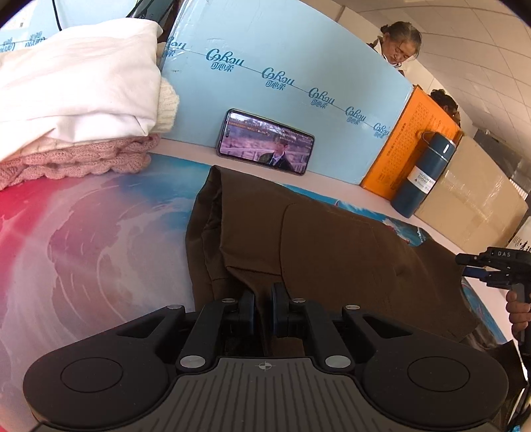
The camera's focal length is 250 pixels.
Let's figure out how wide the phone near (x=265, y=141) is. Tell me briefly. To fit around the phone near (x=265, y=141), the fingers should spread 76 mm.
